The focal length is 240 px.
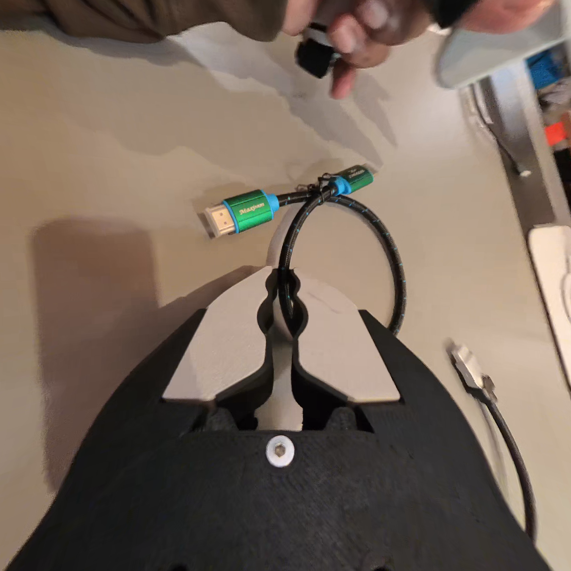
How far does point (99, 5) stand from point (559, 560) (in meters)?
0.56

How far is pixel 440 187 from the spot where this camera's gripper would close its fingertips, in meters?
0.22

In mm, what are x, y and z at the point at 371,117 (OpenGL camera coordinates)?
(81, 157, -224)

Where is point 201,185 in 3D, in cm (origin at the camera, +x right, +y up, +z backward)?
(-5.1, 6.1, -14.6)

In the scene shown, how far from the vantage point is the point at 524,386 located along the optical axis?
26.1 cm

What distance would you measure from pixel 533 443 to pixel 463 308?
0.17m

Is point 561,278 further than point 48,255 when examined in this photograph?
Yes

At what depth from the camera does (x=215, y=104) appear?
0.16 meters

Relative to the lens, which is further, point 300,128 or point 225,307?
point 300,128

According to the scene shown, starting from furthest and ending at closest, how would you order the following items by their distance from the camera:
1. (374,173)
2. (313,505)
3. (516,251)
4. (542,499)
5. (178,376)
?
(516,251) → (542,499) → (374,173) → (178,376) → (313,505)

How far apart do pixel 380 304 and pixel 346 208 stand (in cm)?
8.3

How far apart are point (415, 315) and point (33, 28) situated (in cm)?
30.0

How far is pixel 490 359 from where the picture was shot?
24.3cm

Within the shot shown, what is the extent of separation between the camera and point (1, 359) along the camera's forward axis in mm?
99

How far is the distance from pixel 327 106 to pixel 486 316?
0.851ft

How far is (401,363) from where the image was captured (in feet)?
0.24

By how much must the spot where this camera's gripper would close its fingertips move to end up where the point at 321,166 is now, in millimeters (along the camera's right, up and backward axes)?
(29, 85, -44)

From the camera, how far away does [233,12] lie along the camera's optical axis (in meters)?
0.12

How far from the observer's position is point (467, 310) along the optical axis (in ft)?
0.79

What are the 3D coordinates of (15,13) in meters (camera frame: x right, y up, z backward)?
(-0.133, 0.134, -0.119)

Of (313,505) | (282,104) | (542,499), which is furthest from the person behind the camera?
(542,499)

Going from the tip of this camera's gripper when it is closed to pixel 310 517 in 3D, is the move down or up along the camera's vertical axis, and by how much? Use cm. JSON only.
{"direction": "down", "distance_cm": 4.8}

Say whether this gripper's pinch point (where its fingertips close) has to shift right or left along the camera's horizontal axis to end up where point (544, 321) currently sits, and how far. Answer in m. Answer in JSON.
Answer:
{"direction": "right", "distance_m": 0.329}

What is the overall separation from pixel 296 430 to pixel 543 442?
0.997ft

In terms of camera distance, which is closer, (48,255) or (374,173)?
(48,255)

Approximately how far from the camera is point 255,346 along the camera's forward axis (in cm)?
7.9

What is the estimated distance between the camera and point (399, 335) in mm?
196
